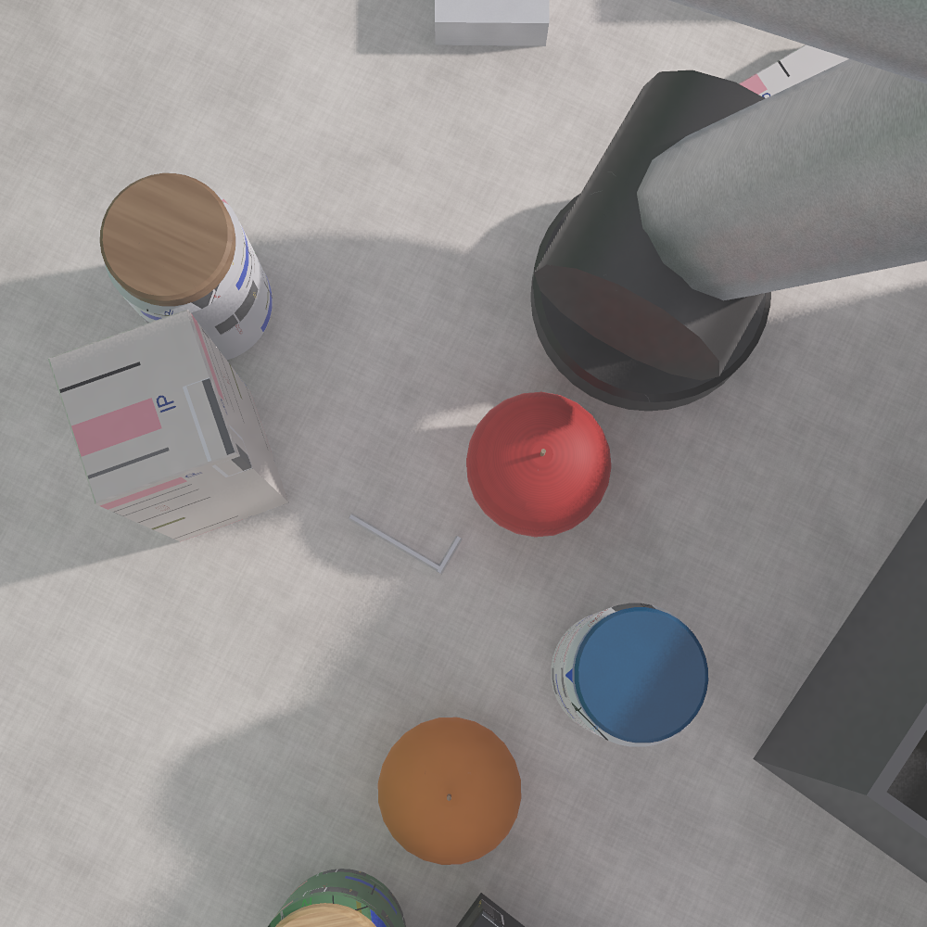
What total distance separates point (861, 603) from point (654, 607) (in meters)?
0.17

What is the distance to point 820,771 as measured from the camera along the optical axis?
2.108 ft

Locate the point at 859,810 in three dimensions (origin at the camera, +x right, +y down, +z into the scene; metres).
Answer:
(0.188, 0.165, 0.641)

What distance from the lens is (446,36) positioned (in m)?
0.83

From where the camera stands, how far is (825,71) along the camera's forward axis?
0.52m

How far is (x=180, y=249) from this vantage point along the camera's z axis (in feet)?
2.24

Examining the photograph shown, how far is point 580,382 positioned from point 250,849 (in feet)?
1.08

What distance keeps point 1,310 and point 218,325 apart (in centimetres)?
16.7

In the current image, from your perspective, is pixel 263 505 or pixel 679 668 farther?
pixel 263 505

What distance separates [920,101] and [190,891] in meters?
0.58

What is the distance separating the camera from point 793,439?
808 millimetres

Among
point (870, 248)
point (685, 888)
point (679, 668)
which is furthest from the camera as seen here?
point (685, 888)

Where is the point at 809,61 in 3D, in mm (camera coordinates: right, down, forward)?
(209, -243, 816)

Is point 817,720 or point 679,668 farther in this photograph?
point 817,720

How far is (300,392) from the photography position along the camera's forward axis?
0.81 m

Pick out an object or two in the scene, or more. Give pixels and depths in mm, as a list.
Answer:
- jar (186, 260): 683 mm

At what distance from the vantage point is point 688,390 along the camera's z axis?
77.7 cm

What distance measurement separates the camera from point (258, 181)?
0.83 metres
